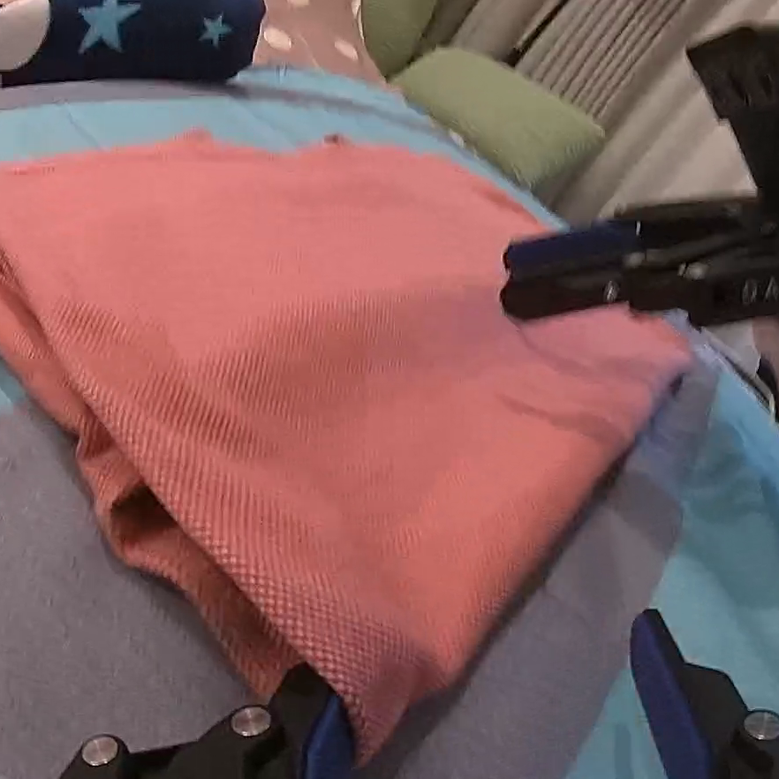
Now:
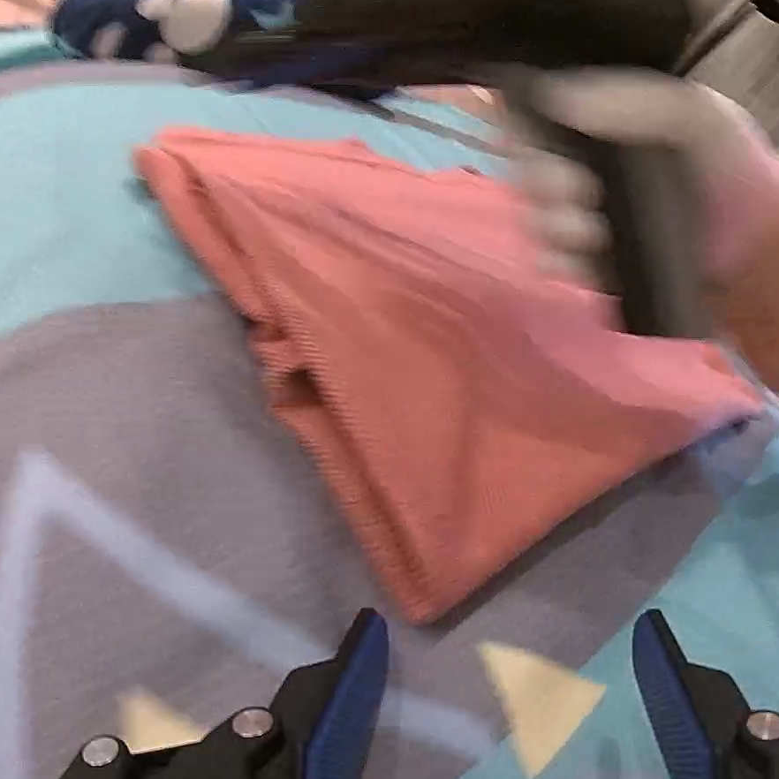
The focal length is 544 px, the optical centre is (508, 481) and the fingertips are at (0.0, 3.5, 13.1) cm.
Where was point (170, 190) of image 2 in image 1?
out of view
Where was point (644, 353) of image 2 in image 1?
[566, 335]
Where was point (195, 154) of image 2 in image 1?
out of view
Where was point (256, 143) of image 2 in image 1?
[76, 163]
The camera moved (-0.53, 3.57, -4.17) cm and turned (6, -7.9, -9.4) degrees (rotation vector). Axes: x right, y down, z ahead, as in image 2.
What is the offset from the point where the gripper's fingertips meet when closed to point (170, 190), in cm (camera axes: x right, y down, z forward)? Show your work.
Match in image 1: out of view, so can't triangulate
Depth ~ 16.5 cm
Right of the camera ~ -13.6 cm
Down from the camera ~ -11.7 cm
From the fingertips = (right, down, depth) - fingertips = (-13.6, -11.7, 16.5) - (0.0, 3.5, 13.1) = (-13.6, -15.2, 3.4) cm
If I closed now, would that point be between the fingertips? no
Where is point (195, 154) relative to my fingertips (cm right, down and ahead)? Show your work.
Match in image 1: out of view, so can't triangulate
Depth ~ 19.0 cm
Right of the camera ~ -14.7 cm
Down from the camera ~ -15.4 cm
From the fingertips = (right, down, depth) - fingertips = (-14.7, -15.4, 19.0) - (0.0, 3.5, 13.1) = (-14.7, -18.9, 5.9) cm
If I closed now, would that point be between the fingertips? no
